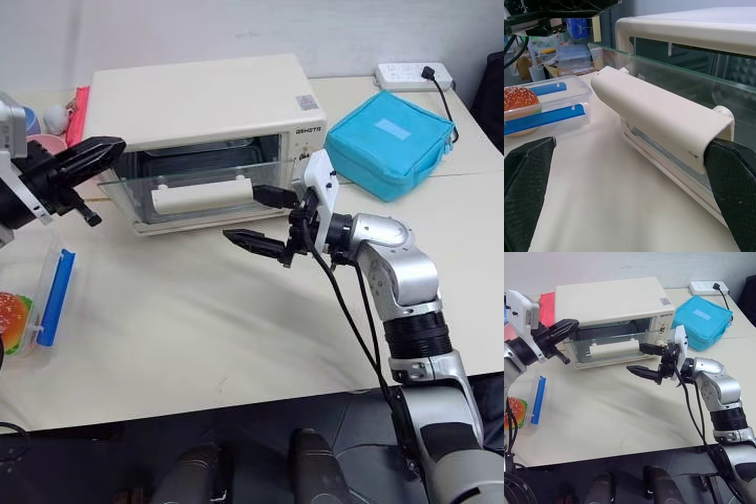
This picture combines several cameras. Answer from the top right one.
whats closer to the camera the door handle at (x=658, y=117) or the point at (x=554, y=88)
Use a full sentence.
The nearer to the camera, of the door handle at (x=658, y=117) and the point at (x=554, y=88), is the door handle at (x=658, y=117).
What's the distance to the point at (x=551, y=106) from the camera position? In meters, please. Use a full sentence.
In camera coordinates, the point at (x=551, y=106) has a depth of 0.351 m.
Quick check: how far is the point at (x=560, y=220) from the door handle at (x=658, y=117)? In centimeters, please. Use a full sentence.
The estimated distance from the door handle at (x=658, y=117) to the point at (x=560, y=220) is 17.6 cm.
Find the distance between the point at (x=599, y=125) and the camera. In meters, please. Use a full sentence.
The range from the camera to the point at (x=599, y=125) is 0.397 m.
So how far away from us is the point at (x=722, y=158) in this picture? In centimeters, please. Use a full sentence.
The range from the camera to the point at (x=722, y=158) is 8.1 cm.
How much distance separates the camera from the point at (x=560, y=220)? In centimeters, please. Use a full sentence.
The depth of the point at (x=560, y=220) is 22.1 cm.
